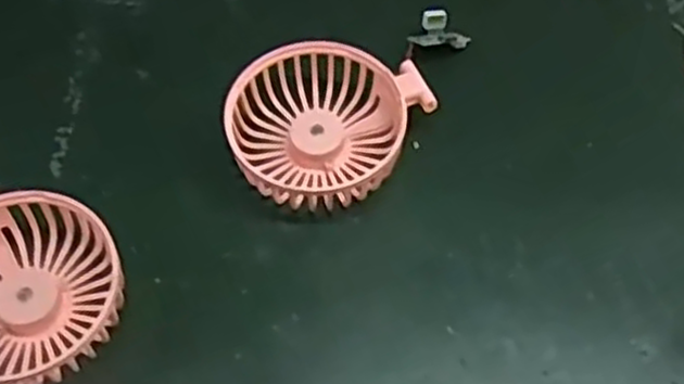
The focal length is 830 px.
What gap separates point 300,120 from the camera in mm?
426

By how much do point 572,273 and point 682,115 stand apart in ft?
0.40

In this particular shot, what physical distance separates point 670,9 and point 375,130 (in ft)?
0.66

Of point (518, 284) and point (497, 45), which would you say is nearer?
point (518, 284)

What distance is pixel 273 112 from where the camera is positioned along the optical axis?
1.416 ft

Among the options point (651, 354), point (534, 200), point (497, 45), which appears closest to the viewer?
point (651, 354)

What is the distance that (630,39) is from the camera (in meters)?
0.47

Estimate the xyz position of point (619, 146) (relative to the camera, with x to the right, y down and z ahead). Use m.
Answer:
(0.148, -0.024, 0.438)

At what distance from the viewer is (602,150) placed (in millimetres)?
437

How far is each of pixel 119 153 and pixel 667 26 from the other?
12.58 inches

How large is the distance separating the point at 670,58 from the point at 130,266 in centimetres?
31.7

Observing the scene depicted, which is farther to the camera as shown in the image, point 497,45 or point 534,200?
point 497,45

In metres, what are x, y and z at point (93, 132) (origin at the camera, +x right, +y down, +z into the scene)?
(-0.133, -0.032, 0.447)

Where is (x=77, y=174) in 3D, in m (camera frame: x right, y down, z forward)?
(-0.137, -0.009, 0.433)

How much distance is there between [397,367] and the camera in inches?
15.02

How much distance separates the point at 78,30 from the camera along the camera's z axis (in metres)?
0.48

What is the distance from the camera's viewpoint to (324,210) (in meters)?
0.42

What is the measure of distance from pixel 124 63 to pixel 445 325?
23.2cm

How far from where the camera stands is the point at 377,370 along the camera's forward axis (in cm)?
38.0

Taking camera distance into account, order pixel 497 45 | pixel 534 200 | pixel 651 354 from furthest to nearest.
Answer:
pixel 497 45, pixel 534 200, pixel 651 354

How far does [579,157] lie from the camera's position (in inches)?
17.16

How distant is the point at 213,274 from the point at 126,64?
0.468 ft

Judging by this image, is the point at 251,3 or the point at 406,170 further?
the point at 251,3
